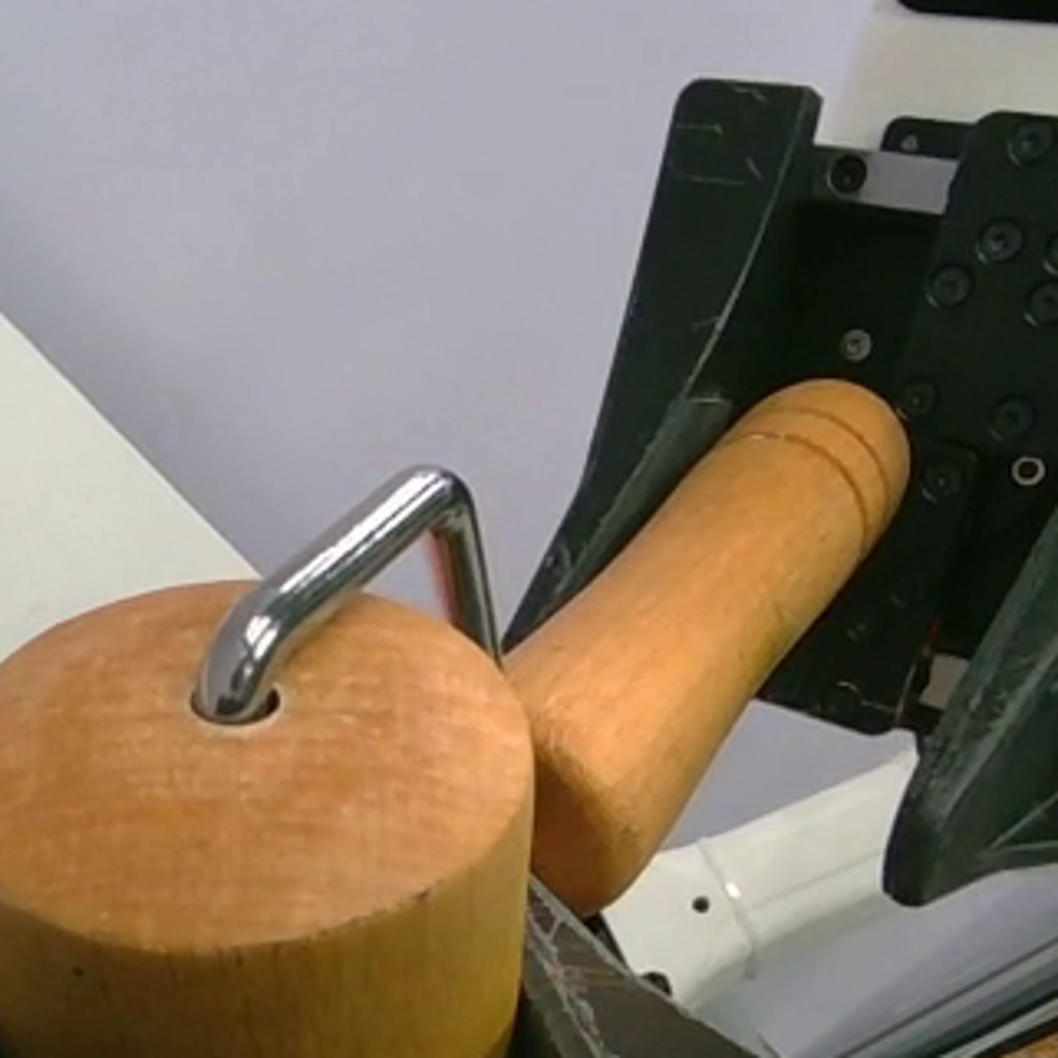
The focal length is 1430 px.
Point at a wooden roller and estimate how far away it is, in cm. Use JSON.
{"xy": [637, 674], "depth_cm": 16.0}
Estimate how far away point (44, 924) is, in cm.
8.6
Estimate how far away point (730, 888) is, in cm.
55.8
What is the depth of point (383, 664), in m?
0.099
